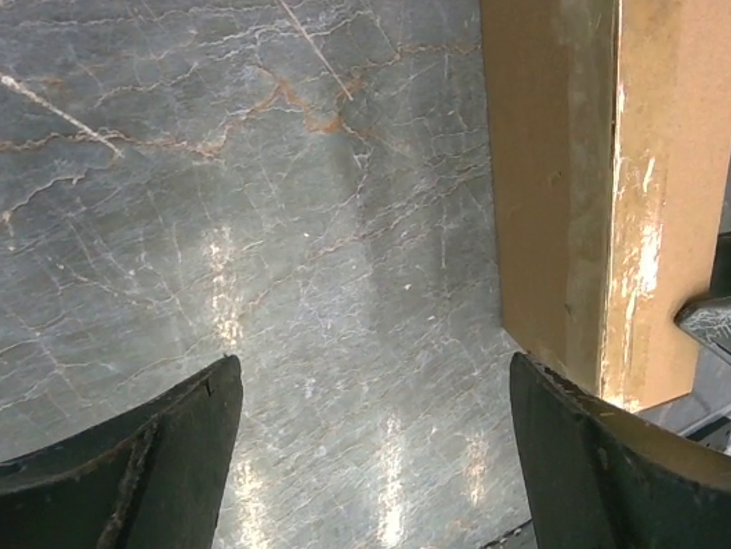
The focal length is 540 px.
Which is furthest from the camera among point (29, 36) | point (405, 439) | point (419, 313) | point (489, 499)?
point (489, 499)

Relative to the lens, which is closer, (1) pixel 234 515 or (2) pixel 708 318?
(2) pixel 708 318

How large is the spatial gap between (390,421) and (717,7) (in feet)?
0.738

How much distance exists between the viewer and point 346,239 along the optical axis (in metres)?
0.238

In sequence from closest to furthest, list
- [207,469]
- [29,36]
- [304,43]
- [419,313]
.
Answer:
[207,469] < [29,36] < [304,43] < [419,313]

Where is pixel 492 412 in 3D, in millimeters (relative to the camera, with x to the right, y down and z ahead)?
(80, 87, 334)

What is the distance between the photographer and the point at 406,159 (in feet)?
0.794

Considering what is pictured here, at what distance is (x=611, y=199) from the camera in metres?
0.190

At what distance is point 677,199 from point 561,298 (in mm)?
62

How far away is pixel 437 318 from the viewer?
0.283m

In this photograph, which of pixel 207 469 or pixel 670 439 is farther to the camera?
pixel 207 469

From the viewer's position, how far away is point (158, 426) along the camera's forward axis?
9.4 cm

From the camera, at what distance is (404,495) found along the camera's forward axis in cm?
31.3

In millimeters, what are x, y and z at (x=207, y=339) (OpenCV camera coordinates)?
(-63, 26, 218)

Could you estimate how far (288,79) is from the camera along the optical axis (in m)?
0.204

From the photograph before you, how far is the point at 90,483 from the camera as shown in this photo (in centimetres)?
7.1

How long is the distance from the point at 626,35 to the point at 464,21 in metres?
0.083

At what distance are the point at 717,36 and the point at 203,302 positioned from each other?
20.6cm

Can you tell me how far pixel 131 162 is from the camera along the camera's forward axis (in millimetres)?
184

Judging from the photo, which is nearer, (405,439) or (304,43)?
(304,43)

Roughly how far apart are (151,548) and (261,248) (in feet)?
0.465

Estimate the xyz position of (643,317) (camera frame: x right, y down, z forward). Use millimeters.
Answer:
(111, 17, 213)

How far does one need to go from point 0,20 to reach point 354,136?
120 mm
